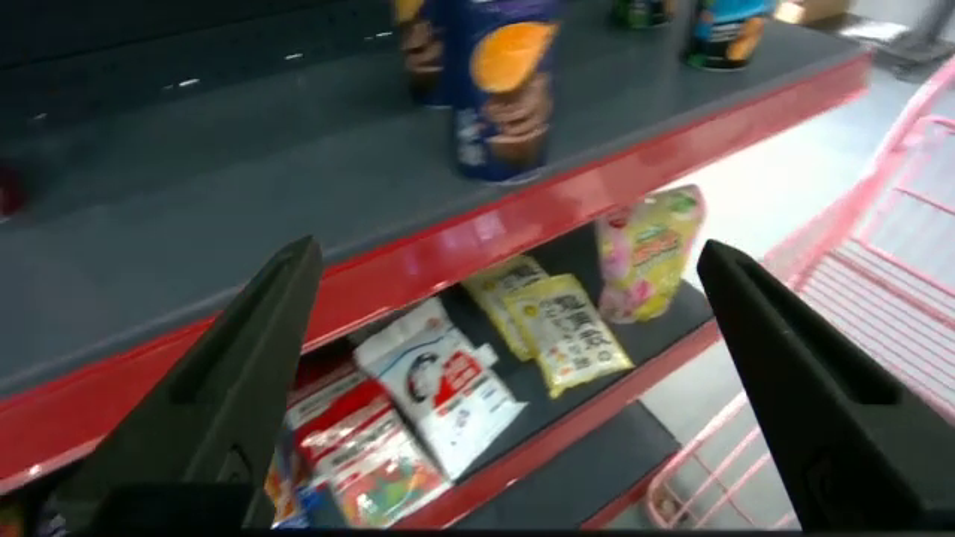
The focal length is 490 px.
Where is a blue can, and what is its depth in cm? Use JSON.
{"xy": [505, 29], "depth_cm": 26.6}
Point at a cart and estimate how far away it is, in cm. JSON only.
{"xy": [873, 278], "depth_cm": 73.9}
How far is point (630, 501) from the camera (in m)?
0.988
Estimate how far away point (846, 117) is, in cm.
230.2
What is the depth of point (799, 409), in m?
0.095
